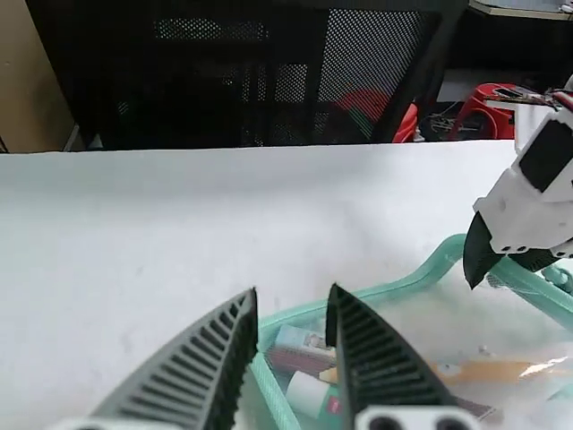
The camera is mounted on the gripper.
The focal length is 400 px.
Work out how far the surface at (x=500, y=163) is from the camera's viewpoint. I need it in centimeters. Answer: 46.1 cm
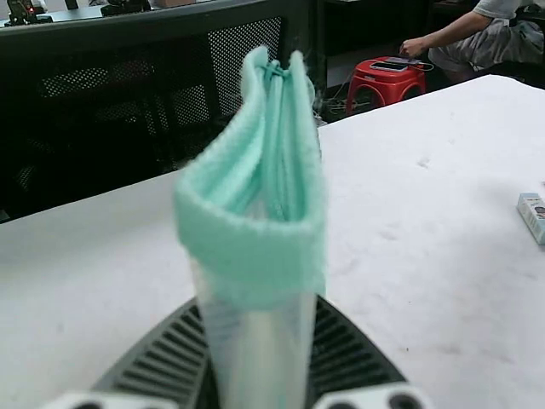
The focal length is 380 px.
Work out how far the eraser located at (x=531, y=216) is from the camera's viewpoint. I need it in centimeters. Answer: 31.9 cm
